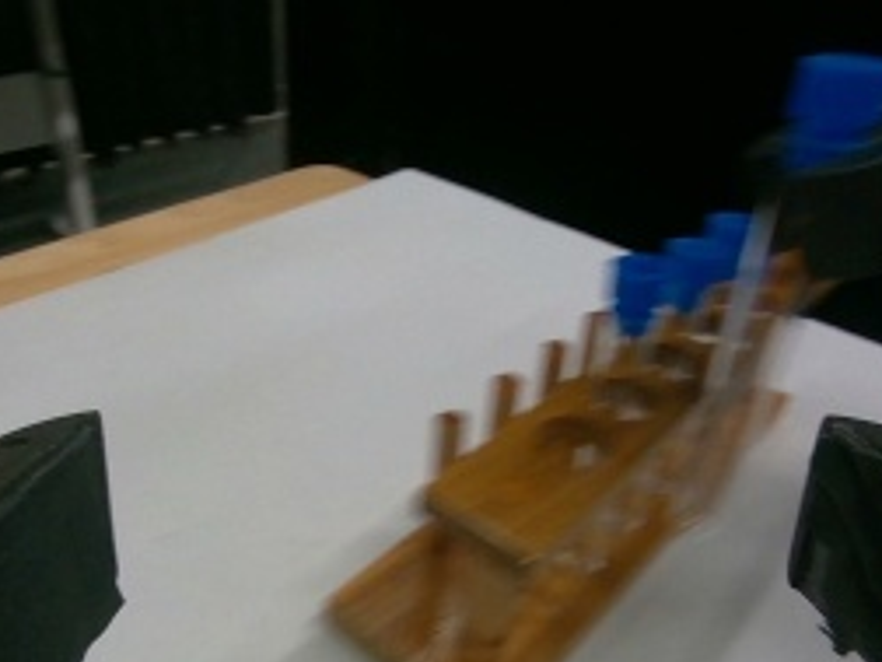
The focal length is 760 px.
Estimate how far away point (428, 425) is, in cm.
35.1
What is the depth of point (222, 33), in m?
2.321
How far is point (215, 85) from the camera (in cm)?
239.5
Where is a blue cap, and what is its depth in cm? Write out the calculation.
Pixel: (841, 92)
Edge pixels: (847, 54), (847, 152)
Size in pixels = 152 - 54 = 98 px
True size ≈ 1.8 cm
Depth = focal length · true size / size in pixels = 760 · 1.8 / 98 = 14.0 cm
